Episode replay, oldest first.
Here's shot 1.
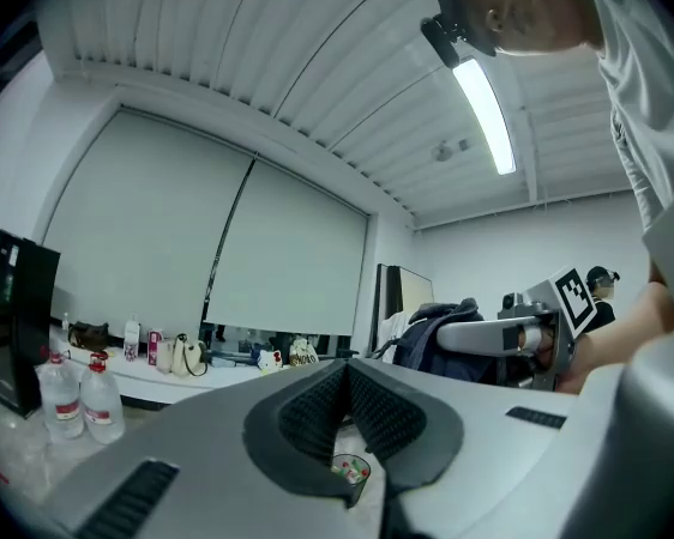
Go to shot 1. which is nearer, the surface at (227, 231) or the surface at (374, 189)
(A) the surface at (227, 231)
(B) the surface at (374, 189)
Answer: (A)
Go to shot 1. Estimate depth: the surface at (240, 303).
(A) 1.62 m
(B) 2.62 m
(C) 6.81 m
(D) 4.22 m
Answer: (A)
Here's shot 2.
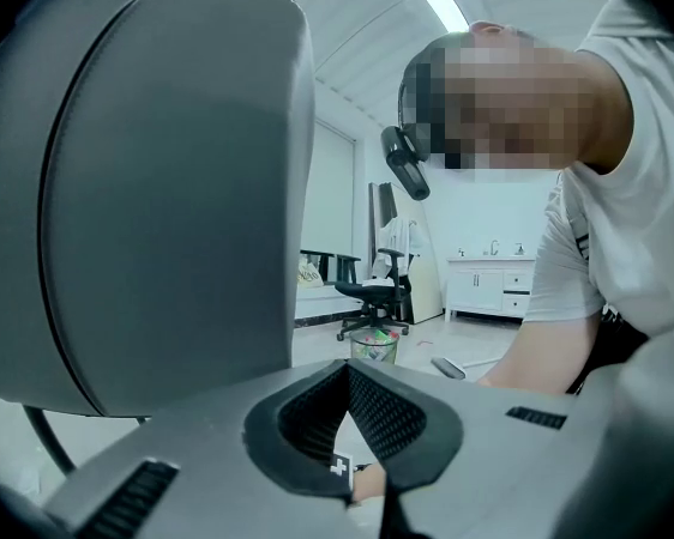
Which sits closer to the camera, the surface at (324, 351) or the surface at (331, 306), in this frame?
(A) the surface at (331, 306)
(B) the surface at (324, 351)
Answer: (B)
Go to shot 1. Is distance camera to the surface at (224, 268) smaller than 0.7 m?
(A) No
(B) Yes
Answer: (A)
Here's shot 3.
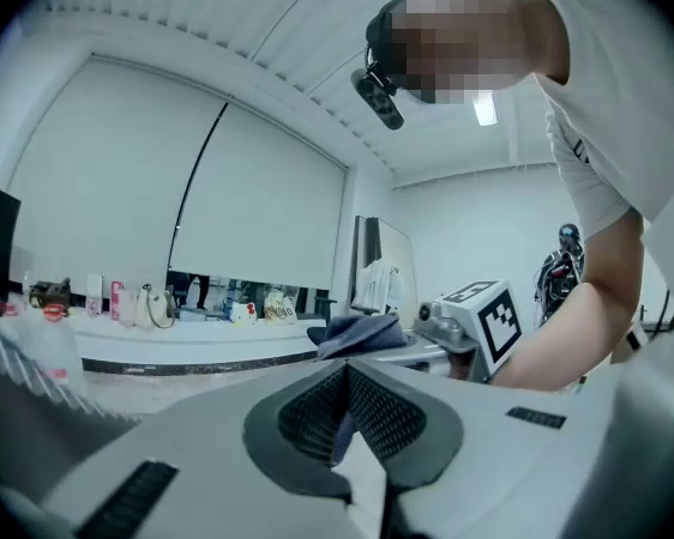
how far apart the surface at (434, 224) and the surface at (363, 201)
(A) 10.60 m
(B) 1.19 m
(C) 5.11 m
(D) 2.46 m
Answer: (B)
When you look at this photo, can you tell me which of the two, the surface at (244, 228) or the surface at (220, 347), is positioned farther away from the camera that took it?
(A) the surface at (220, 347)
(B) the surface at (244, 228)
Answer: (B)
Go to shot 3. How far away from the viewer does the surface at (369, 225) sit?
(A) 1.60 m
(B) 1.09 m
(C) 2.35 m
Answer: (C)
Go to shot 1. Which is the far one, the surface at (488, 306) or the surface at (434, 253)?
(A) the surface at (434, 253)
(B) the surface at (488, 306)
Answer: (A)
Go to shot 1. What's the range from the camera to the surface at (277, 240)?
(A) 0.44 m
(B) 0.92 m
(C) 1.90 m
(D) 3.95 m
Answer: (C)
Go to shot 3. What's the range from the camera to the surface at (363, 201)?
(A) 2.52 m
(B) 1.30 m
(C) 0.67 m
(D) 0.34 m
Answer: (A)
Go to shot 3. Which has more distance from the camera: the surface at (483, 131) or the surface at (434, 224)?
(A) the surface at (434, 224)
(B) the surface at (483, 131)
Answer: (A)
